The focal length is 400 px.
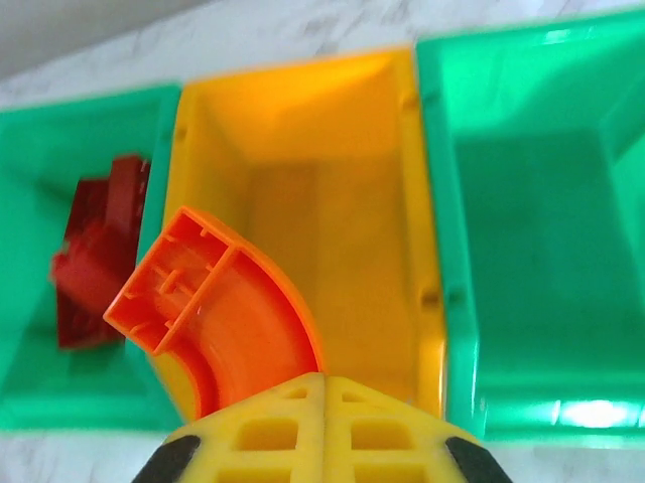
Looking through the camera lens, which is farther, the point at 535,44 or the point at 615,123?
the point at 615,123

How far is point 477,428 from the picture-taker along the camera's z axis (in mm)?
167

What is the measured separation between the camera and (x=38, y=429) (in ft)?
0.709

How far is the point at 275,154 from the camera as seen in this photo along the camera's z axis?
0.260 m

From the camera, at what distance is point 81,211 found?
0.863 feet

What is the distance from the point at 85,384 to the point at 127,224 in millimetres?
106

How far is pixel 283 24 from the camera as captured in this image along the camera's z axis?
12.32 inches

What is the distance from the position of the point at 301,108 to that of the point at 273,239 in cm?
8.3

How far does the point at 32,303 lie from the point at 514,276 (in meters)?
0.281

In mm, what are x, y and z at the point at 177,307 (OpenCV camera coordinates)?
(-36, 16, 98)

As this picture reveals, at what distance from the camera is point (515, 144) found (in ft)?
0.790

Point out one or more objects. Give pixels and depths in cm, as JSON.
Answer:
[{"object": "orange curved lego", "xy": [217, 307], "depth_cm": 9.9}]

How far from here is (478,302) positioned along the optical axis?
8.58 inches

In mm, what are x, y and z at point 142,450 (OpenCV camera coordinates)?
(-106, 122, 233)

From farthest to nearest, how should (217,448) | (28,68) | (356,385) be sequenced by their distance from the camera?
(28,68) > (356,385) > (217,448)

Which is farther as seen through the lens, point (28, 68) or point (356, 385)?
point (28, 68)

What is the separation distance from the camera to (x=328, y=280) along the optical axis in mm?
238

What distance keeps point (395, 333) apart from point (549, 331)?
8.0cm
